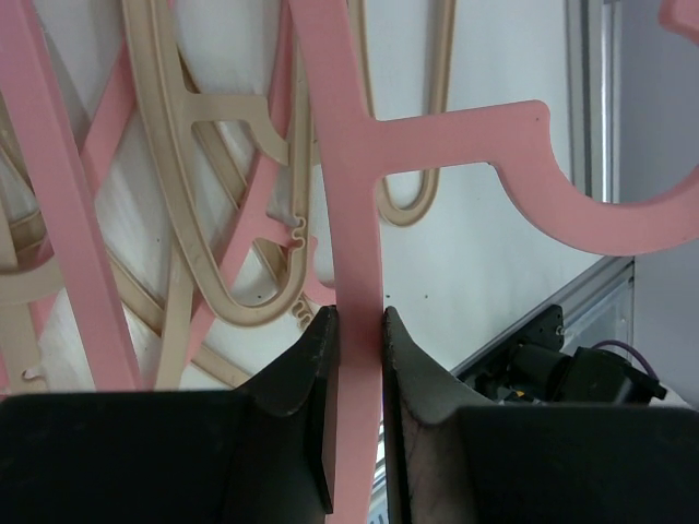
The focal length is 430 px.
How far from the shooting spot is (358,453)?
154 millimetres

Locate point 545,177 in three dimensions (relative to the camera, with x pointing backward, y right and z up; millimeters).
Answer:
(-131, 59, 26)

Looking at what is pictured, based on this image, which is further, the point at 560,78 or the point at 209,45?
the point at 560,78

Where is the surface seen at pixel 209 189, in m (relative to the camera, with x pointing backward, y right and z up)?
(-0.285, -0.098, 0.049)

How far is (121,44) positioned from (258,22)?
8.8 cm

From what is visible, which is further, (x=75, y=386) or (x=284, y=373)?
(x=75, y=386)

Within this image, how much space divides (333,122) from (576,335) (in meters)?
0.617

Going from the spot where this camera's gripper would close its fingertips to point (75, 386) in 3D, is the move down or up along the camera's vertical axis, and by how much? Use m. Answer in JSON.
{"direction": "down", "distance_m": 0.059}

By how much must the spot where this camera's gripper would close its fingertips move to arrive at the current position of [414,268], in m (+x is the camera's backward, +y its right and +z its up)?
(-0.261, 0.056, 0.014)

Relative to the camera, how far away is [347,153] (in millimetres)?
129

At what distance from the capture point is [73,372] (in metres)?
0.262

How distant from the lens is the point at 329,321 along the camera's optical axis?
125 millimetres

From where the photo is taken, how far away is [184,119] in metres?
0.249

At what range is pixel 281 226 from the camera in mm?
306

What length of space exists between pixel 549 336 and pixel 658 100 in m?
0.339

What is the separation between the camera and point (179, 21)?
0.253 meters

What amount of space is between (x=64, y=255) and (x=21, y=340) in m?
0.120

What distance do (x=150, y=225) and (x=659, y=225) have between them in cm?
26.2

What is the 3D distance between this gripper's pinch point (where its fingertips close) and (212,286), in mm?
160

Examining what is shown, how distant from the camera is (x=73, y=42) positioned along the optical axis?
22.7 cm

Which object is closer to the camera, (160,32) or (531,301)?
(160,32)

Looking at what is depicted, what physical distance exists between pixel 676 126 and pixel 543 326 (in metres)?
0.314

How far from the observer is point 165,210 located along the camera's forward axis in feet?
0.882

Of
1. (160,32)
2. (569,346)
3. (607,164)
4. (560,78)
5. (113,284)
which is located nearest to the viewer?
(113,284)

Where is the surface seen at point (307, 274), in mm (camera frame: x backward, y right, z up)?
(-320, -36, -9)

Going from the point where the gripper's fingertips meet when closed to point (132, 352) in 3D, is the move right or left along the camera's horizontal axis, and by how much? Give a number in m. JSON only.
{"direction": "left", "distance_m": 0.086}

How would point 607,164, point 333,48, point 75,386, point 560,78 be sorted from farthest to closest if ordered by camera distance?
1. point 607,164
2. point 560,78
3. point 75,386
4. point 333,48
